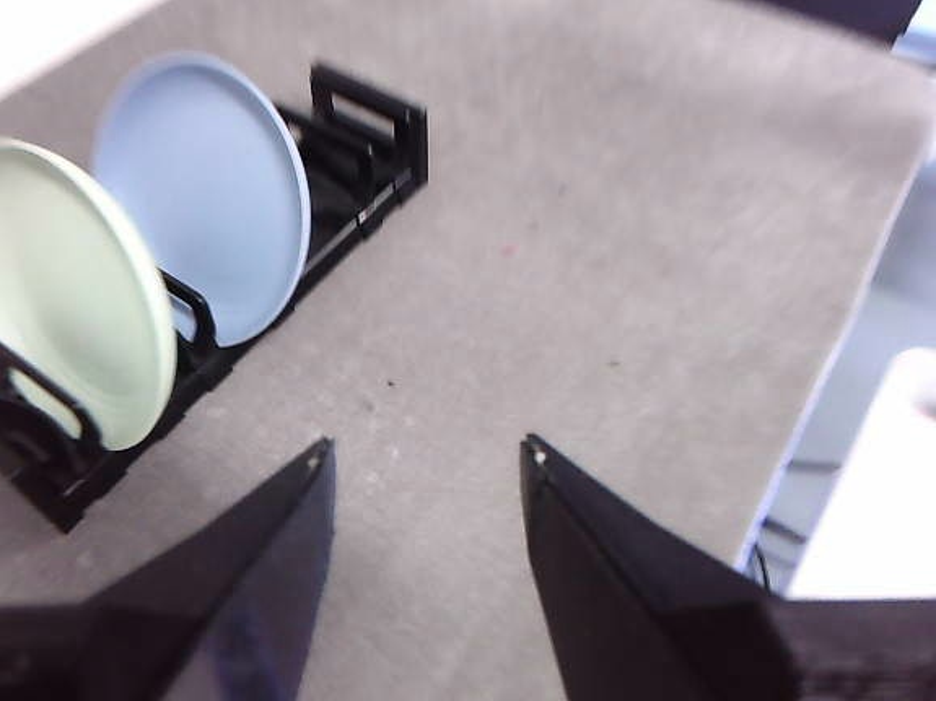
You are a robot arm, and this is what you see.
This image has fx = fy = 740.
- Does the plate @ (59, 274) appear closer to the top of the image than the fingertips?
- Yes.
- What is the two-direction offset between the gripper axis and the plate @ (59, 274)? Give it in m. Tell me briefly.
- Move the gripper 0.235m to the left and 0.072m down.
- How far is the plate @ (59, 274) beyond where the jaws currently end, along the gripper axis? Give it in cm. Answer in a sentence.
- Counting only the direction the gripper points, the plate @ (59, 274) is ahead of the jaw tips by 33.8cm.
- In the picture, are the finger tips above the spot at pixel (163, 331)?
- No.
